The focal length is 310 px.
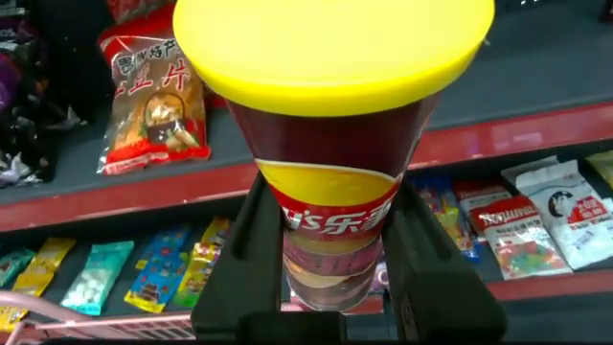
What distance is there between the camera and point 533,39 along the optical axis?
0.46m

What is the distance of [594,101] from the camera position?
1.092 ft

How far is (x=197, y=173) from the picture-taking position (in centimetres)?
41.6

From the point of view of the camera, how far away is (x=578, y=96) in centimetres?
34.1

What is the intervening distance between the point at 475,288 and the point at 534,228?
72.6 centimetres

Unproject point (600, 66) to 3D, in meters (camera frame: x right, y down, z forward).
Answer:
(0.358, -0.137, 0.374)

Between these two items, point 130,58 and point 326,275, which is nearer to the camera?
point 326,275

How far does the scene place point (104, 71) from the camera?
24.95 inches

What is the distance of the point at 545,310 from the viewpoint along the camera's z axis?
0.89 metres

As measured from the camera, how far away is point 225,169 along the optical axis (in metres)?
0.41

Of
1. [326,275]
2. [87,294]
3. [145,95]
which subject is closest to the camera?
[326,275]

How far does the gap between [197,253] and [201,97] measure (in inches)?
18.99

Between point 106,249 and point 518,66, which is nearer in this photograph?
point 518,66

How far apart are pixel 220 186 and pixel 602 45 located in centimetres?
54.2

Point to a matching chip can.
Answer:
[329,144]

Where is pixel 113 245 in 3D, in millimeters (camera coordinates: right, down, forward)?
(-571, 199, 922)

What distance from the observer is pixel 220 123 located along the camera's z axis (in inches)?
19.61

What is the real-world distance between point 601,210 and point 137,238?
1154 millimetres
